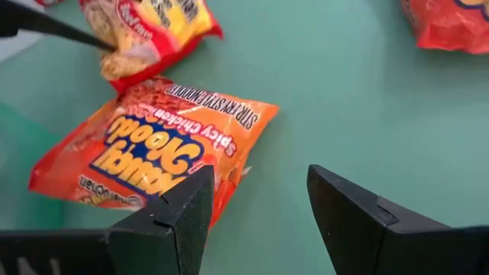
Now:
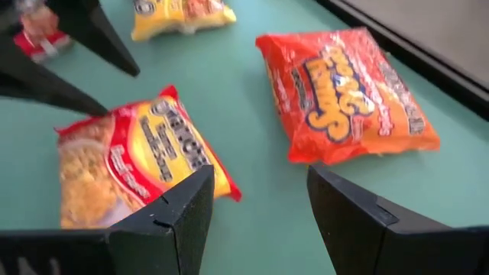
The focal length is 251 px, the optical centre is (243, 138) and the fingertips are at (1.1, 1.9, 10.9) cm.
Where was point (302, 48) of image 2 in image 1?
out of view
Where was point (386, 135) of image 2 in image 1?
out of view
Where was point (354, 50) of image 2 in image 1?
out of view
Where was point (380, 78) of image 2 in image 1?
out of view
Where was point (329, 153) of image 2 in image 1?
[480, 39]
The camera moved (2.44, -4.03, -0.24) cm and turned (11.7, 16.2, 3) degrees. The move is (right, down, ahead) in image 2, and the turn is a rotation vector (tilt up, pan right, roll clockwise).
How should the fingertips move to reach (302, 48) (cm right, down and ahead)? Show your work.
Same point in image 1: out of view, so can't triangulate
Depth by eye ≈ 22.7 cm
Right of the camera = (x − centre x) × depth ÷ focal length = (302 − 243) × 22.7 ÷ 251 = 5.3 cm
Down from the camera = (y − centre y) × depth ÷ focal length = (48 − 138) × 22.7 ÷ 251 = -8.1 cm
From the fingertips = (right, down, depth) − fingertips = (5.3, -8.1, 22.7) − (1.1, 1.9, 10.9) = (4.2, -10.0, 11.8) cm
If I closed now, would that point be between the fingertips? no
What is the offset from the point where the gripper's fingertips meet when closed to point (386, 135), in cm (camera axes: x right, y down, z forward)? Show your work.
Same point in image 1: out of view, so can't triangulate
Depth by eye ≈ 19.4 cm
Right of the camera = (x − centre x) × depth ÷ focal length = (386 − 243) × 19.4 ÷ 251 = 11.1 cm
Down from the camera = (y − centre y) × depth ÷ focal length = (135 − 138) × 19.4 ÷ 251 = -0.2 cm
From the fingertips = (right, down, depth) − fingertips = (11.1, -0.2, 19.4) − (1.1, 1.9, 10.9) = (10.0, -2.1, 8.5) cm
If I closed now, would that point be between the fingertips? no
